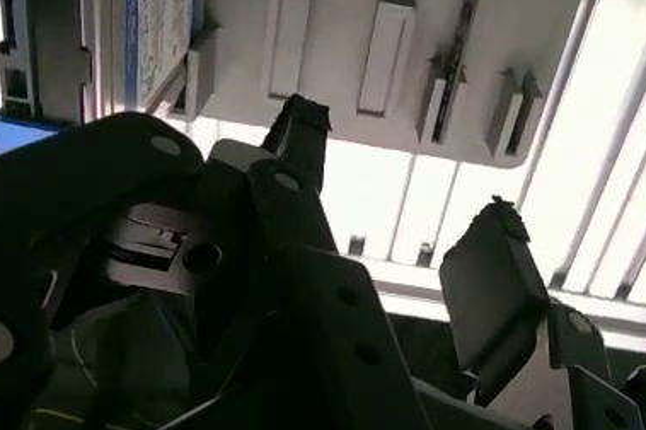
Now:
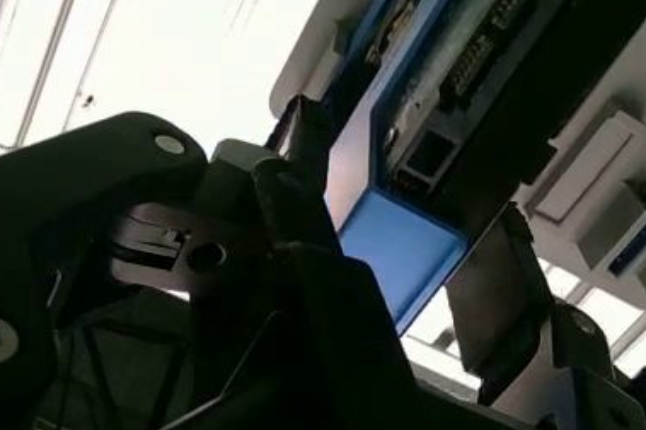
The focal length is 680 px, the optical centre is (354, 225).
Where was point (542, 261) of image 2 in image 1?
[404, 154]
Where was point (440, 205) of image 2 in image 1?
[42, 119]
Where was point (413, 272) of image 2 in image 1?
hidden
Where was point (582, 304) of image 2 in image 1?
[458, 182]
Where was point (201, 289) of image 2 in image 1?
on the gripper
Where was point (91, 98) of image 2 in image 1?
hidden
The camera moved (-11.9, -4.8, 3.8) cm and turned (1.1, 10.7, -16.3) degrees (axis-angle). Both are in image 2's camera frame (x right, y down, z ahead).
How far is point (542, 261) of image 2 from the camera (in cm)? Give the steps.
In image 1: (404, 154)
Lens distortion: small
Corrected for the turn = (404, 154) rotated by (-1.1, -10.7, 16.3) degrees = (294, 166)
Shift in x = 294 - 542 = -248 px
Pixels from centre = 294 - 354 = -60 px
Depth = (focal length × move right - pixels from centre × move ahead) / shift = (680 × (-11.9) - (-60) × 3.8) / (-248) = (-8092 - (-228)) / (-248) = -7864 / (-248) = 31.7 cm
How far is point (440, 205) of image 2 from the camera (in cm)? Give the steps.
In image 1: (42, 119)
Lens distortion: small
Corrected for the turn = (42, 119) rotated by (-1.1, -10.7, 16.3) degrees = (-77, 11)
Shift in x = -77 - 440 = -517 px
Pixels from centre = -77 - 354 = -431 px
Depth = (focal length × move right - pixels from centre × move ahead) / shift = (680 × (-11.9) - (-431) × 3.8) / (-517) = (-8092 - (-1637.8)) / (-517) = -6454.2 / (-517) = 12.5 cm
